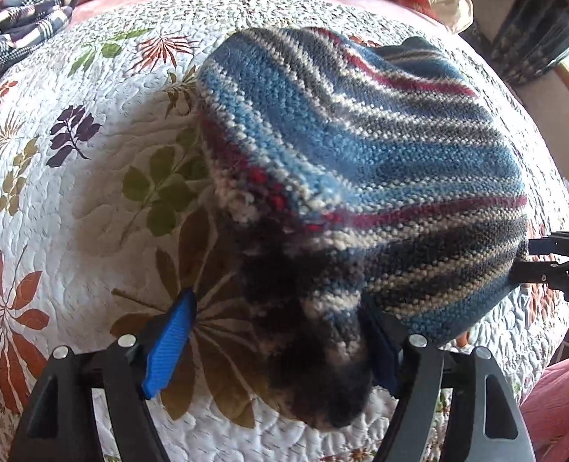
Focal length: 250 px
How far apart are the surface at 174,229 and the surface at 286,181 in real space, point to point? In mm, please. 94 millimetres.
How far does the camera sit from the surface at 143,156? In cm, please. 15.9 centimetres.
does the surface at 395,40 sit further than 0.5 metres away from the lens No.
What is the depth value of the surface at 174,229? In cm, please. 14.8 centimetres.
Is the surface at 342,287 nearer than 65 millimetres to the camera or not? No.
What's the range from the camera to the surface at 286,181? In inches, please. 3.5 inches.
